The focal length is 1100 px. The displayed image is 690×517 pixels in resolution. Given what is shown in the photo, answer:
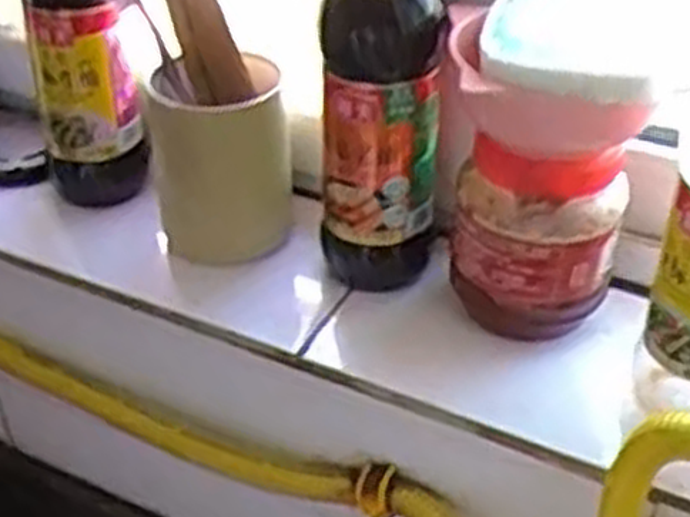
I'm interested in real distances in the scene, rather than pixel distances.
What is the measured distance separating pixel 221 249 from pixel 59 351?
122 millimetres

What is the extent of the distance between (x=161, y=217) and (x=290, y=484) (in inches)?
7.68

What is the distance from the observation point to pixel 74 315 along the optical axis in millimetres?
666

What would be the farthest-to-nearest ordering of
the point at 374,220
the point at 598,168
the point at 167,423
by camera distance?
the point at 167,423
the point at 374,220
the point at 598,168

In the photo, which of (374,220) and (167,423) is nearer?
(374,220)

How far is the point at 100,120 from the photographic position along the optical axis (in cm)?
65.6

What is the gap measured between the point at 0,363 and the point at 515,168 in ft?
1.24

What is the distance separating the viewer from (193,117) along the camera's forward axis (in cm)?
61.0

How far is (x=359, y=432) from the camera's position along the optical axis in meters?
0.60

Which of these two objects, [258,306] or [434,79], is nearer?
[434,79]

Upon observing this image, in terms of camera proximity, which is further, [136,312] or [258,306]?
[258,306]

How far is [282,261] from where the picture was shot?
2.176 feet

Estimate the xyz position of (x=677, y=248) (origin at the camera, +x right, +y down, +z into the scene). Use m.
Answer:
(0.145, -0.004, 0.488)

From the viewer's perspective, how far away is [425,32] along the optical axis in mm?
549

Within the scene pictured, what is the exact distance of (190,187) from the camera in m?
0.67

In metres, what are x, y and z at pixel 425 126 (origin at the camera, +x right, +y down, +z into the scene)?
(0.041, -0.068, 0.572)

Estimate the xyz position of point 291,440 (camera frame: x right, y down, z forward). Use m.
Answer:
(-0.031, 0.104, 0.623)

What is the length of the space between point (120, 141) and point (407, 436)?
0.834ft

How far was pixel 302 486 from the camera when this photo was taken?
616mm

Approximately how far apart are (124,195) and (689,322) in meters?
0.36

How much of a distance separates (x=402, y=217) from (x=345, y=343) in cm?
8.4

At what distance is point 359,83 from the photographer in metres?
0.55

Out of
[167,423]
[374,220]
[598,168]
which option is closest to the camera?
[598,168]
